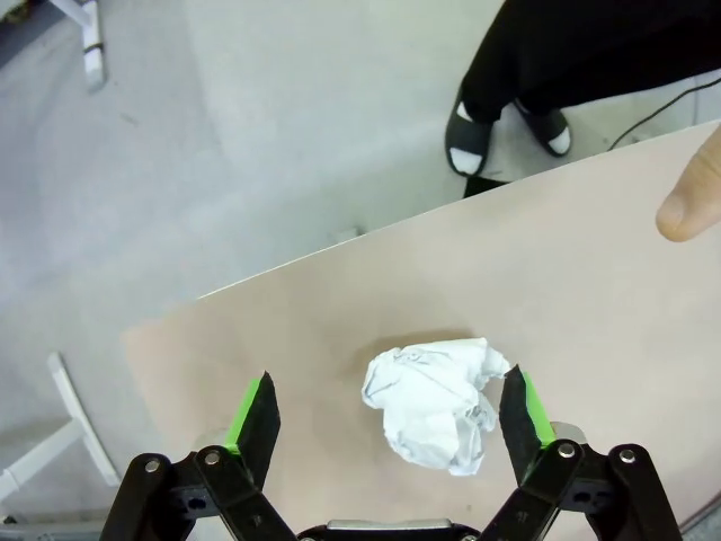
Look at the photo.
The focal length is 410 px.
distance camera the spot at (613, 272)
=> roughly 6.7in
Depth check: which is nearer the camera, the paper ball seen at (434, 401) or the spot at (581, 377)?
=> the paper ball seen at (434, 401)
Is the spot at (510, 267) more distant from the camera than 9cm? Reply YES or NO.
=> YES
